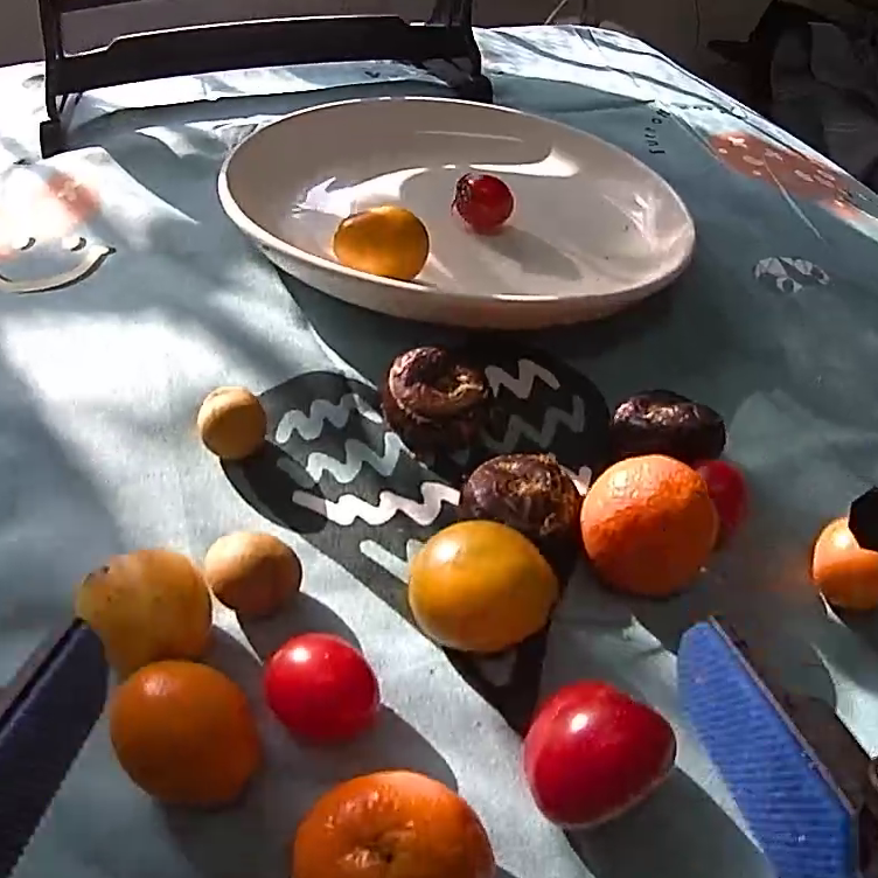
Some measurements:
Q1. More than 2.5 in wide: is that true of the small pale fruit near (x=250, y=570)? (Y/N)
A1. N.

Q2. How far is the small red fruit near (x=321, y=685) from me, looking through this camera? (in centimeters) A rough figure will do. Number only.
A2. 18

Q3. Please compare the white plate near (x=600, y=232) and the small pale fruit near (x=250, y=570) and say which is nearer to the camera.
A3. small pale fruit

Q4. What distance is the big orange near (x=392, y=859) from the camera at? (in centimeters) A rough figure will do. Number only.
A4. 13

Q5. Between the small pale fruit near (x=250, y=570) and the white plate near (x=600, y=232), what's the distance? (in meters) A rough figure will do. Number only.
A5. 0.29

